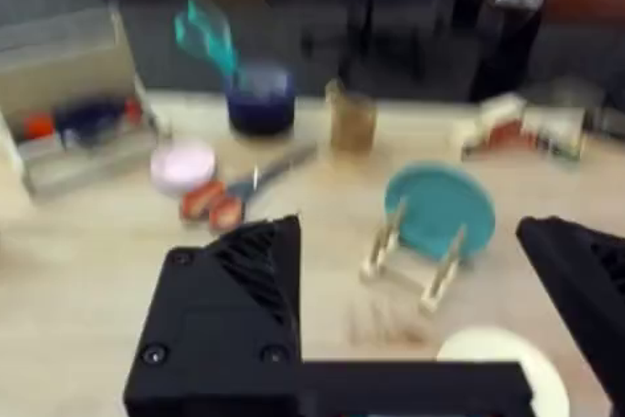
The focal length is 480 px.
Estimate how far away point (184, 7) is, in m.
3.000
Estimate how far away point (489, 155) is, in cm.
66.6
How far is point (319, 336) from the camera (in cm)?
45.9
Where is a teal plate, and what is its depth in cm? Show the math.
Pixel: (446, 200)
Edge pixels: (406, 212), (492, 208)
Size in the image = sqrt((492 - 406)^2 + (212 - 208)^2) = 86 px
Real size: about 9.0 cm
Depth = focal length * real size / size in the image = 480 * 9.0 / 86 = 50.2 cm
